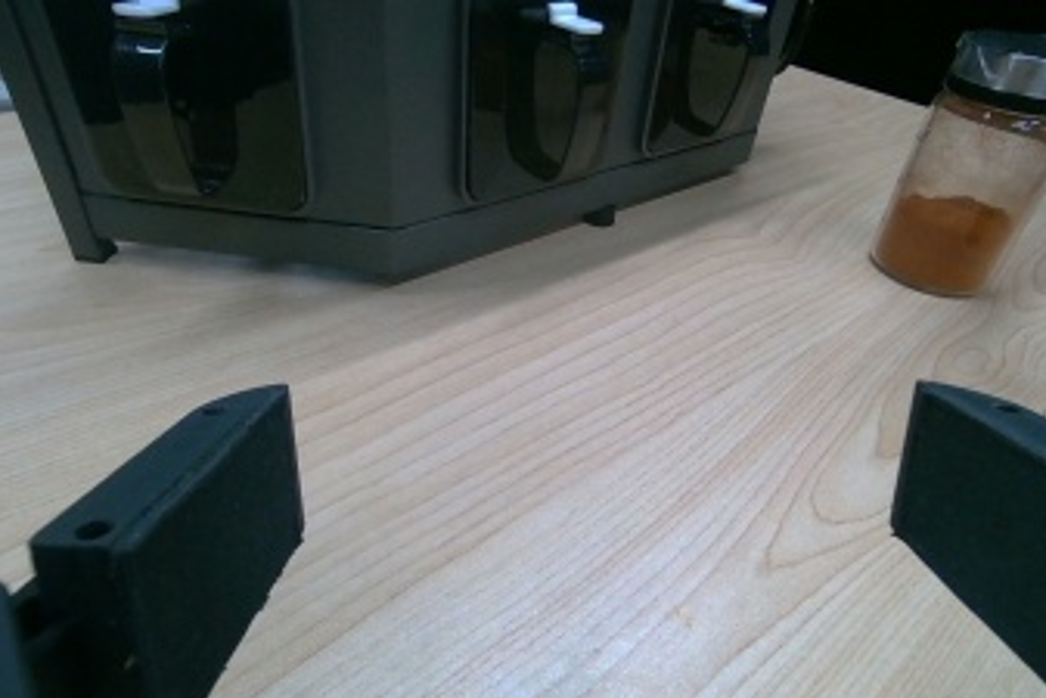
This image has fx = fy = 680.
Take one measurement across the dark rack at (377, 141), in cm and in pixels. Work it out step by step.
Actual size: about 31.7 cm
Opposite edges: (29, 141), (752, 141)
Size in the image = 752 - 29 = 723 px
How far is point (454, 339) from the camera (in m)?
0.229
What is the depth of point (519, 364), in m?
0.222
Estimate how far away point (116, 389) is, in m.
0.196
